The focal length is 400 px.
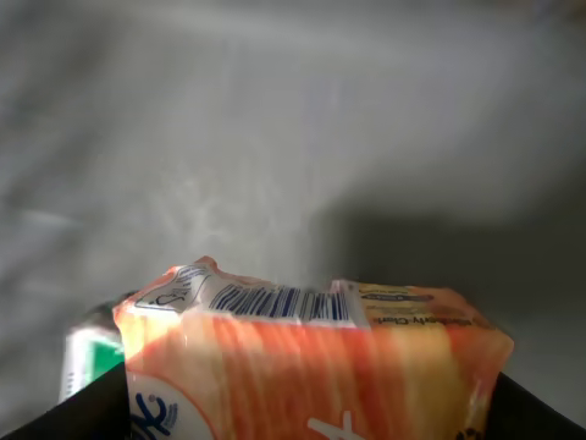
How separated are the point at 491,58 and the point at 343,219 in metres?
0.071

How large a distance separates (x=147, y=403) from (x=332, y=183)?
9.1cm

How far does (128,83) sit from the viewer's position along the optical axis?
143 mm

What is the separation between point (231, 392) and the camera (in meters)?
0.068

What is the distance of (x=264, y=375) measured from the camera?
6.7 centimetres

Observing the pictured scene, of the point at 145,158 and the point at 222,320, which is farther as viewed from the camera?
the point at 145,158

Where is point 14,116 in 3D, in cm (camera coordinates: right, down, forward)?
(-10.6, -3.9, 15.2)

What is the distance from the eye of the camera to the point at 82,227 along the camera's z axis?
0.156 m

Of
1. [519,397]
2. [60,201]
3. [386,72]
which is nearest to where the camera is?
[519,397]

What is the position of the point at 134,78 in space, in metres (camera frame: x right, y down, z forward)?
(-0.056, -0.050, 0.143)

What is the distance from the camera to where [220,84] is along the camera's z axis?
0.455ft

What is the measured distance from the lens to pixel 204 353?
6.8cm

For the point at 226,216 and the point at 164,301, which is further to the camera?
the point at 226,216

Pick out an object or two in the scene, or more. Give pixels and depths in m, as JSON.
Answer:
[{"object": "barcode", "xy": [277, 301], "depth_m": 0.074}, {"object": "orange packet", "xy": [300, 359], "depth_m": 0.066}]

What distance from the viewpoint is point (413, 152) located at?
13.3 centimetres

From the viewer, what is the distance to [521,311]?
0.448 ft

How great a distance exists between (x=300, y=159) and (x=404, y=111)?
0.126ft

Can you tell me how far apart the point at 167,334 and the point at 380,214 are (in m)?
0.090
